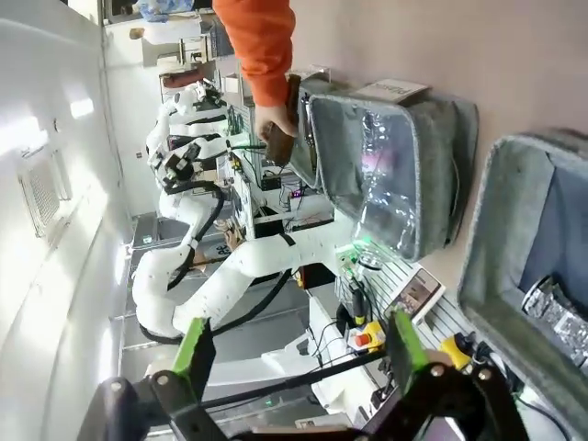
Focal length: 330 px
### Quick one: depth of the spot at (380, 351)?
About 29.4 inches.

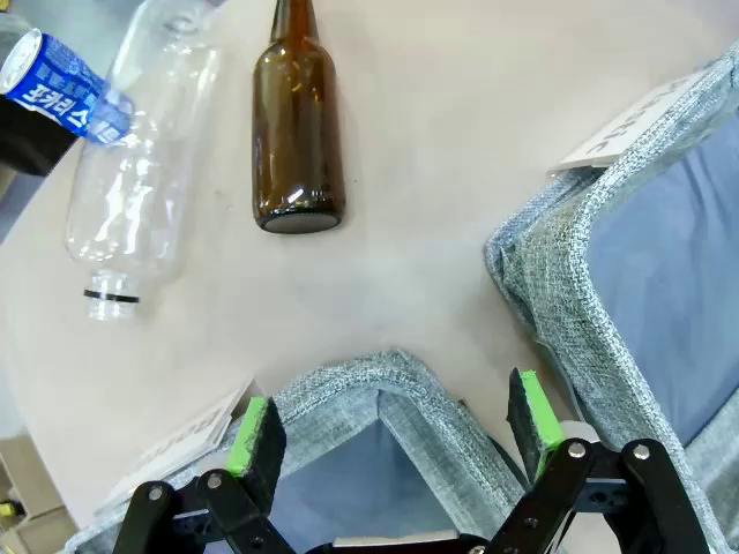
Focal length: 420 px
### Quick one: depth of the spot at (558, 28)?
About 9.9 inches.

